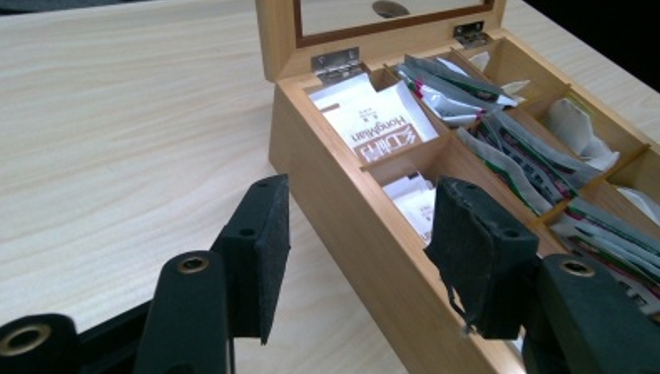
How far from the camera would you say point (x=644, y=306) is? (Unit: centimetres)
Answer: Roughly 18.2 centimetres.
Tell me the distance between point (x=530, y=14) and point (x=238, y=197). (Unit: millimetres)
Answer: Looks like 512 millimetres.
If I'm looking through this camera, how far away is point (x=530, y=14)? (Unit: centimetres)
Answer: Depth: 51.8 centimetres.
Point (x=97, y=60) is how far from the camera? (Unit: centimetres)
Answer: Point (x=97, y=60) sits about 30.9 centimetres away.
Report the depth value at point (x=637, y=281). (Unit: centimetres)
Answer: Estimated at 18.0 centimetres.
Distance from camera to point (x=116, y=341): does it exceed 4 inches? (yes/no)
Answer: No.
